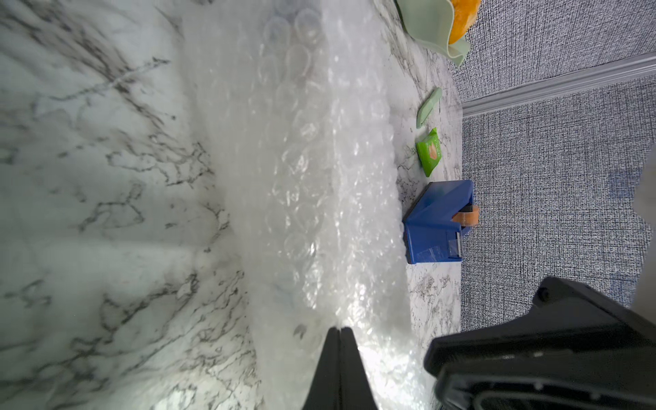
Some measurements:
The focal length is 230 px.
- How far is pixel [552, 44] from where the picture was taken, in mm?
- about 537 mm
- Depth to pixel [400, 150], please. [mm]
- about 298 mm
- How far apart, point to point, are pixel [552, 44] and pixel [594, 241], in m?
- about 0.450 m
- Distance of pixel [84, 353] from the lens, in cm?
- about 7.4 cm
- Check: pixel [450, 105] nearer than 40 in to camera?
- yes
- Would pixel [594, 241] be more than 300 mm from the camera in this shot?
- yes
